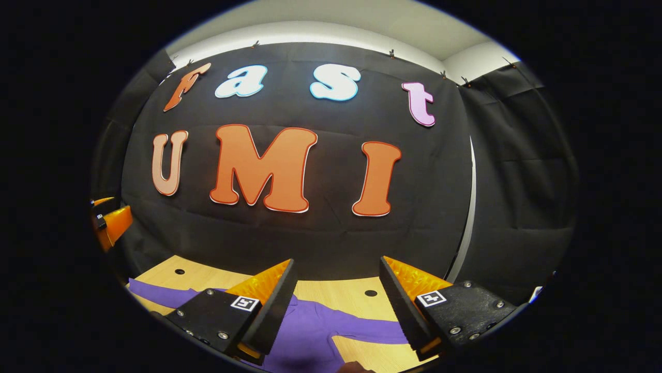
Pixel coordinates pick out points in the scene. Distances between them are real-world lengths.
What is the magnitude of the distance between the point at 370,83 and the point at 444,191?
0.63 metres

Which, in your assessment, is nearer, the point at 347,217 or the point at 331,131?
the point at 331,131

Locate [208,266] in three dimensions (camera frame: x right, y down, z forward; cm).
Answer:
(-57.0, 38.7, 53.5)

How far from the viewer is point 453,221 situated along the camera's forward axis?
0.70 meters

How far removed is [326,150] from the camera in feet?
1.71

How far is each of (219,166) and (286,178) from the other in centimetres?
24.1

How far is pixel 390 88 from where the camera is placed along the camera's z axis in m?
0.54

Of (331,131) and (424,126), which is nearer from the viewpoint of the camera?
(331,131)

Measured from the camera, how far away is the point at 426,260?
0.71 meters

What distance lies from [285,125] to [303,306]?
69.0 centimetres

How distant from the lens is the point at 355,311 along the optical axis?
442mm

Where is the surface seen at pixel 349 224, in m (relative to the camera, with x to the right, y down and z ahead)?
(0.064, 0.136, 0.599)

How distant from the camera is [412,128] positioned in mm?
580

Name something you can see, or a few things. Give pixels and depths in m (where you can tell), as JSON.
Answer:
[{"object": "sleeve", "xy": [370, 329]}, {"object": "wooden tabletop", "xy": [331, 292], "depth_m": 0.567}]

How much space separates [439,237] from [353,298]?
54.0cm

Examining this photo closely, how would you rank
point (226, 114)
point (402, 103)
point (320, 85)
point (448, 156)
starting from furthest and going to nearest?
point (448, 156) > point (402, 103) > point (320, 85) > point (226, 114)

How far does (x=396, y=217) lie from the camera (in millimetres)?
635

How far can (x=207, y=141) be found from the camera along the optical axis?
0.43m
